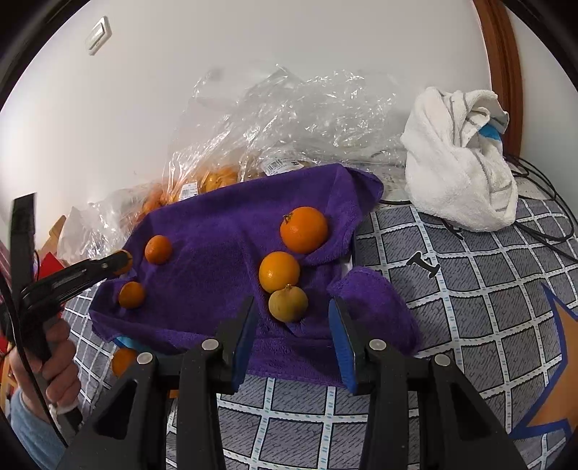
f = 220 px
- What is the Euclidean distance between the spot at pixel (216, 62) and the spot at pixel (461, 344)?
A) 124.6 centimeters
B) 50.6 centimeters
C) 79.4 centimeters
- B
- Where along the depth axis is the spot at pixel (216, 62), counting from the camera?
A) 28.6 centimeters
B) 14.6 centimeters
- A
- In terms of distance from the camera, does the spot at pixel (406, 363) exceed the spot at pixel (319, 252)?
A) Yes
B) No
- B
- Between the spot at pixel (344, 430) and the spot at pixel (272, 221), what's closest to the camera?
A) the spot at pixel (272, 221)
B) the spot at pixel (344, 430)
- B
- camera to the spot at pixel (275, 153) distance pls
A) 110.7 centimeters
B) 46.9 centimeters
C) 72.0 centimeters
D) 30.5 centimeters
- D
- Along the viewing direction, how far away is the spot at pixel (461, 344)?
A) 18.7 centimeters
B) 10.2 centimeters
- B
